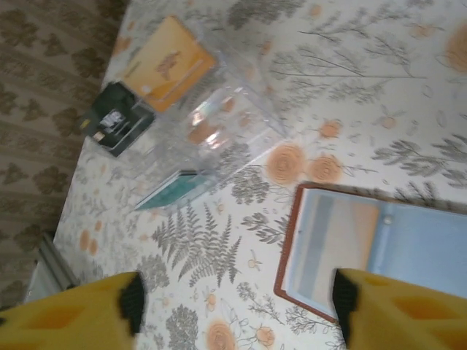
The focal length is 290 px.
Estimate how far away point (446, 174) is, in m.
0.197
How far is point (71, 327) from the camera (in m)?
0.058
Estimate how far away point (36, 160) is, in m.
0.618
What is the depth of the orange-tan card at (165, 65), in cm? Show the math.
Physical size: about 5.6 cm
Edge pixels: (145, 45), (188, 88)
Size in pixels = sqrt((188 - 145)^2 + (88 - 45)^2) = 61 px
Depth = focal length * physical size / size in pixels = 290 * 5.6 / 61 = 26.6 cm
